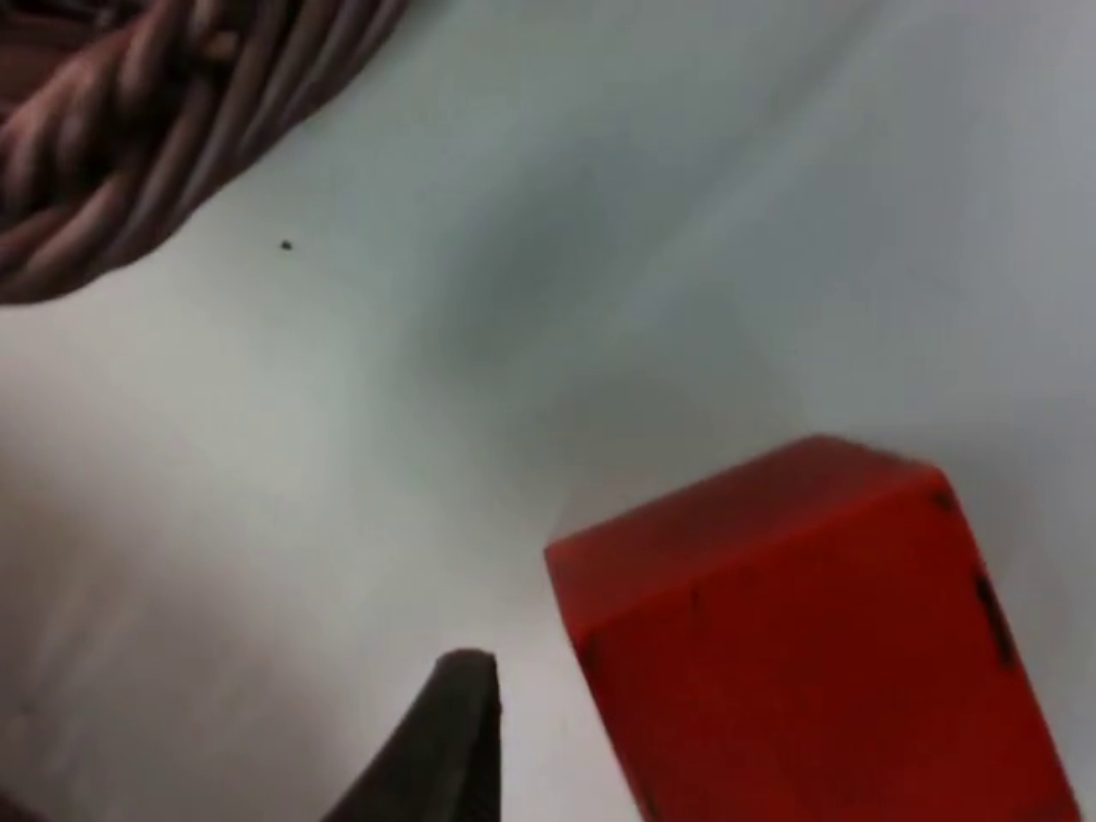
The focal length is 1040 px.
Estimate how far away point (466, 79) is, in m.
0.169
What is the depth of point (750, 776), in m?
0.129
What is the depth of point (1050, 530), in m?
0.179
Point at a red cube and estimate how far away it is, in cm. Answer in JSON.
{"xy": [805, 651], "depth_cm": 12.9}
